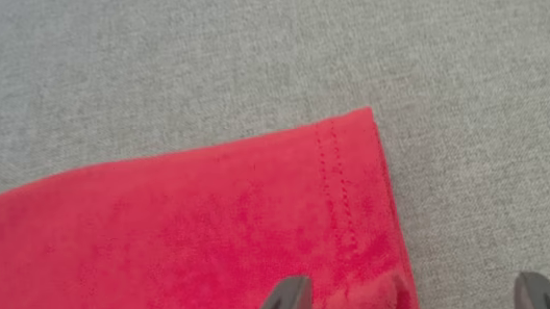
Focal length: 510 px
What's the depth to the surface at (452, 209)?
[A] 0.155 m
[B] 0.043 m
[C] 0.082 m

A

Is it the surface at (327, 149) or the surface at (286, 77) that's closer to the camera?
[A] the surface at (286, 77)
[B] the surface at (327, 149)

B

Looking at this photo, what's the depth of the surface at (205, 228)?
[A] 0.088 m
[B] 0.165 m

B

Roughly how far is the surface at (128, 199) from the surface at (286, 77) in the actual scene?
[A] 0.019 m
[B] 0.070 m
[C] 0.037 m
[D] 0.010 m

B

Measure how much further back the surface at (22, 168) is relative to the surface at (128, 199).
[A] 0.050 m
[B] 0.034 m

B

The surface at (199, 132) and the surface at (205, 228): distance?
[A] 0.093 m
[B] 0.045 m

B

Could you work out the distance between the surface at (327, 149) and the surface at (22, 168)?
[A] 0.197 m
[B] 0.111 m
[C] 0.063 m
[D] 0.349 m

B

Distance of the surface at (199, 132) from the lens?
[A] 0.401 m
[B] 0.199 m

B

